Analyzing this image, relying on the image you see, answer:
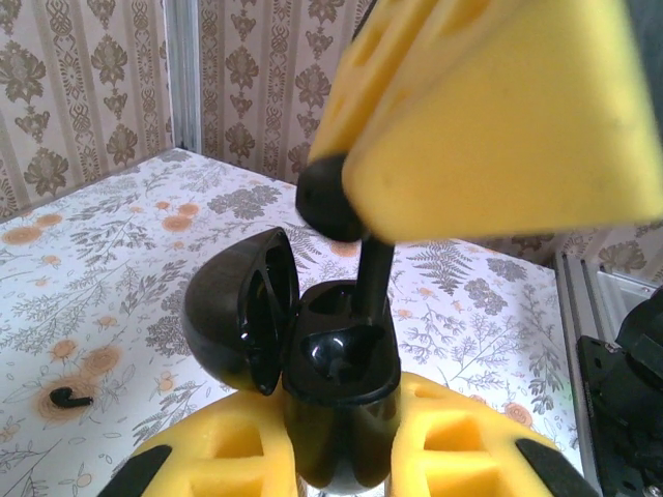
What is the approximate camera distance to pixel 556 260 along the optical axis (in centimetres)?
64.9

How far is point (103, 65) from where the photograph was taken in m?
0.611

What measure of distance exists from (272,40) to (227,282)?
0.710 m

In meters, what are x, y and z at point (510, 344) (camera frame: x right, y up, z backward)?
(0.206, -0.112, -0.473)

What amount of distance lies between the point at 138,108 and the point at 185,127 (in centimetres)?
11.2

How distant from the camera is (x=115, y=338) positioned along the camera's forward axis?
39.3cm

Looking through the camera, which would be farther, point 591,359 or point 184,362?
point 591,359

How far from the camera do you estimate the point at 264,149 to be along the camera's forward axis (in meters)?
0.786

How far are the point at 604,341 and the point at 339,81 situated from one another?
559 millimetres

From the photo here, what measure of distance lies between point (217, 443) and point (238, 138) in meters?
0.788

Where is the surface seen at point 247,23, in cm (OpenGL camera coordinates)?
(-14.9, 38.2, -67.6)

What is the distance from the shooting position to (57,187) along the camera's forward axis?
60.7cm

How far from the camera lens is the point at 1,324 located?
1.263 ft

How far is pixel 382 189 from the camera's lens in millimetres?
57

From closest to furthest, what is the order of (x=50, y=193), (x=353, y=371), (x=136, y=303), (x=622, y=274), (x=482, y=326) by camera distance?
(x=353, y=371) < (x=136, y=303) < (x=482, y=326) < (x=50, y=193) < (x=622, y=274)

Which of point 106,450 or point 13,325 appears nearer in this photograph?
point 106,450

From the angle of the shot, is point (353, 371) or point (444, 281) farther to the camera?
point (444, 281)

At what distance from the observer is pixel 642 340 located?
1.128 ft

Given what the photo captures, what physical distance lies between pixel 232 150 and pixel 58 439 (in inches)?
24.20

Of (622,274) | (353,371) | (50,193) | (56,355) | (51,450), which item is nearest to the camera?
(353,371)

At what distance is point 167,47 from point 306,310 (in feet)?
2.596

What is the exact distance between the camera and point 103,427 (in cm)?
32.2

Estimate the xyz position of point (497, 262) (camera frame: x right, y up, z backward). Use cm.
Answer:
(24.9, -2.0, -61.6)
